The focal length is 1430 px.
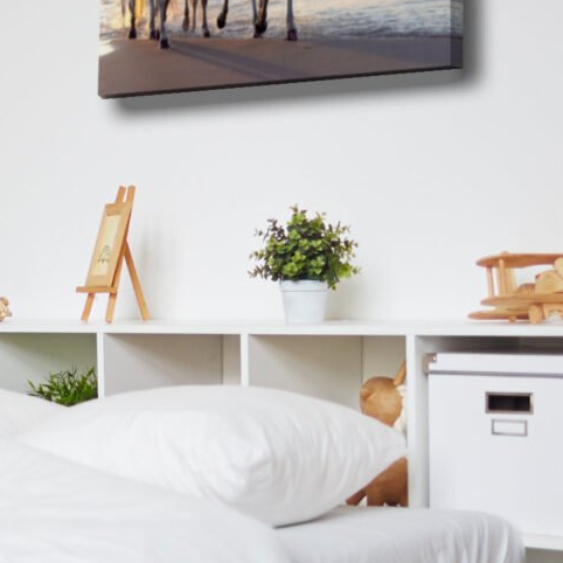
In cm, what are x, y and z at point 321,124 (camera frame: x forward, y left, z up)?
(318, -9, 35)

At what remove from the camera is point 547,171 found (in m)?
2.89

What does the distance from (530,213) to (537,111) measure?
0.67 ft

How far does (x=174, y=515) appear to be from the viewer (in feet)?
5.78

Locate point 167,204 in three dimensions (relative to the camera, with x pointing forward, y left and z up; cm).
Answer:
(343, 27, 18)

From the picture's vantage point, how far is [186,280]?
3.39m

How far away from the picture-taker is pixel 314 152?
10.5 ft

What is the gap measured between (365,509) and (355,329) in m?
0.42

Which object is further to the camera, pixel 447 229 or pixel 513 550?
pixel 447 229

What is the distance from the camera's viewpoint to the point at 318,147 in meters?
3.19

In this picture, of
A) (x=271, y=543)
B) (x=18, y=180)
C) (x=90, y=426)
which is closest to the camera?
(x=271, y=543)

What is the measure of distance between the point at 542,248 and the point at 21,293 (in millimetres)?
1444

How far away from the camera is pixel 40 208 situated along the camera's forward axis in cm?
367

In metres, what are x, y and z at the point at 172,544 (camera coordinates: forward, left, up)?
(1.69, 0.13, -0.31)

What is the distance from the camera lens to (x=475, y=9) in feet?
9.72

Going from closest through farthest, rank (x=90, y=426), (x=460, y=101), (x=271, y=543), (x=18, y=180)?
(x=271, y=543) → (x=90, y=426) → (x=460, y=101) → (x=18, y=180)

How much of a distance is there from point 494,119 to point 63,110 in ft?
3.95

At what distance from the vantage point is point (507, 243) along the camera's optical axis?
2935 millimetres

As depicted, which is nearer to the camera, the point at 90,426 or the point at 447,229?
the point at 90,426

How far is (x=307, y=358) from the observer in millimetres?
2977

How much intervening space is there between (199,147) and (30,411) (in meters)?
1.04

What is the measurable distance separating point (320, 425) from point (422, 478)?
19.7 inches
